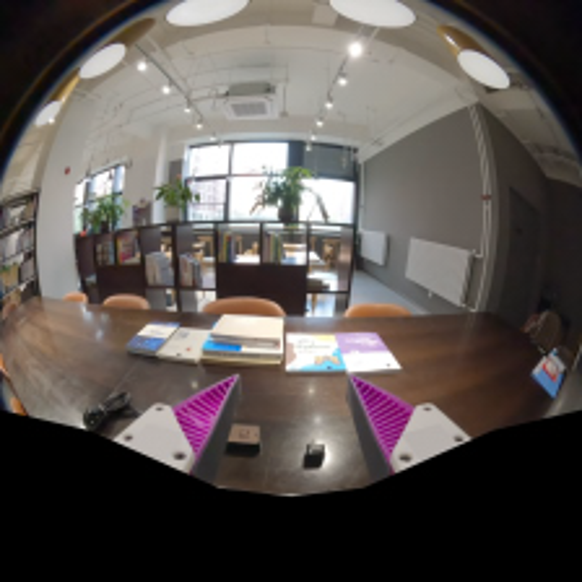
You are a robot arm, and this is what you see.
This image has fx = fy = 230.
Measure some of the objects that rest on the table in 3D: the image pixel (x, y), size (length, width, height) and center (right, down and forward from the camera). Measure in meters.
- small black object: [313, 458], [0.042, 0.037, 0.033], [0.049, 0.340, 0.378] m

